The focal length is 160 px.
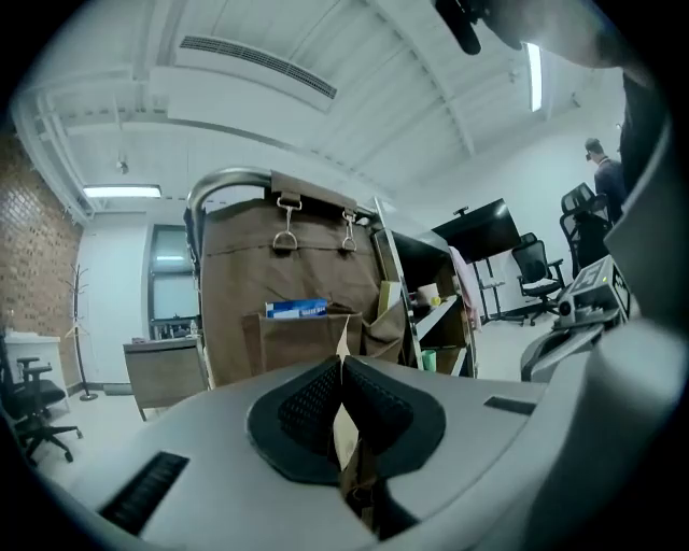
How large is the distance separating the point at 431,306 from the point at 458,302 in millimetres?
452

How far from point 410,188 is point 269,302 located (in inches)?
154.22

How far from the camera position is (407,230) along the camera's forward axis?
0.408 meters

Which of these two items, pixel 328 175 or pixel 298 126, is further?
pixel 328 175

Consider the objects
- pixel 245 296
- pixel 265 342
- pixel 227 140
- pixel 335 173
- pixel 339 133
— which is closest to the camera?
pixel 265 342

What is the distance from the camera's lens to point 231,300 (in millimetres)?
159

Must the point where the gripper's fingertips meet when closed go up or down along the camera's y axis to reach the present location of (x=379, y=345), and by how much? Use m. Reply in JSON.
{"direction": "down", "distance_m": 0.039}

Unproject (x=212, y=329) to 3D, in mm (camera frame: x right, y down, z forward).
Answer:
(-143, 62, 146)

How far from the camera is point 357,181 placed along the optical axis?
273.1 cm

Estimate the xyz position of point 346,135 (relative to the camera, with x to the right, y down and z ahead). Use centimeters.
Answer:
(4.3, -187.7, 180.7)

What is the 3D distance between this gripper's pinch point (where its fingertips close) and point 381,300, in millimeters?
117

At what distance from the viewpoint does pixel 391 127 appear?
1765 mm

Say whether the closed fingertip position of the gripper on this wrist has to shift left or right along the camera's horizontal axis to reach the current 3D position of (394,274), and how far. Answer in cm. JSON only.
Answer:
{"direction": "right", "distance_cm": 9.2}

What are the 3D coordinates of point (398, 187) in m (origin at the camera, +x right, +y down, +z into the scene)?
(1.202, -1.850, 3.161)

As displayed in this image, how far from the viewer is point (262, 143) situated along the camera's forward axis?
151.7cm

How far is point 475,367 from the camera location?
781 millimetres

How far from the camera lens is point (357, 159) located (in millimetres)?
2303

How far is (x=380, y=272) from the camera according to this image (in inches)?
12.70

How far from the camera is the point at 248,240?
0.175m

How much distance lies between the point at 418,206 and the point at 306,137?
254.2 cm

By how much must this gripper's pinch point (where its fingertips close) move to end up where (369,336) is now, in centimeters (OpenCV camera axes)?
(2.4, 2.1, 7.3)

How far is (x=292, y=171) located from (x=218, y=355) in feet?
8.670

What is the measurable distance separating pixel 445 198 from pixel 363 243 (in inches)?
135.76

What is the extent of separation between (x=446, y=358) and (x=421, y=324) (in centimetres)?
55.1

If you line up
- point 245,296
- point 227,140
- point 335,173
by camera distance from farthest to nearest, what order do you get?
point 335,173 > point 227,140 > point 245,296

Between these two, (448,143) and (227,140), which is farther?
(448,143)

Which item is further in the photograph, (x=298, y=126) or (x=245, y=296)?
(x=298, y=126)
